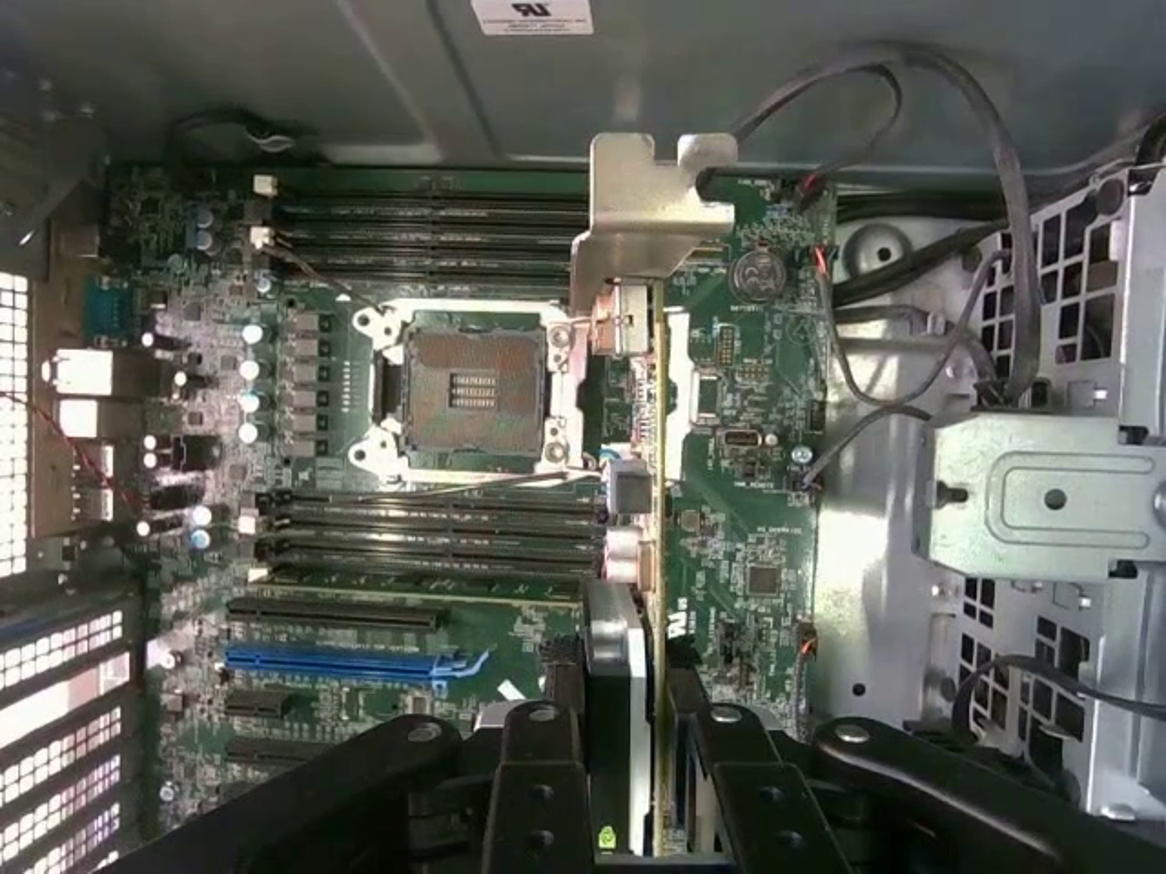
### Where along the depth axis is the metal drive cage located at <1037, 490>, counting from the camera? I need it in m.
0.21 m.

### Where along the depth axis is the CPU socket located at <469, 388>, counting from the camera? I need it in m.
0.30 m.

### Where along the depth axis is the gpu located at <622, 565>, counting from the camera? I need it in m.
0.16 m.

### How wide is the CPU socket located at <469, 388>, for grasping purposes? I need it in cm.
8 cm.

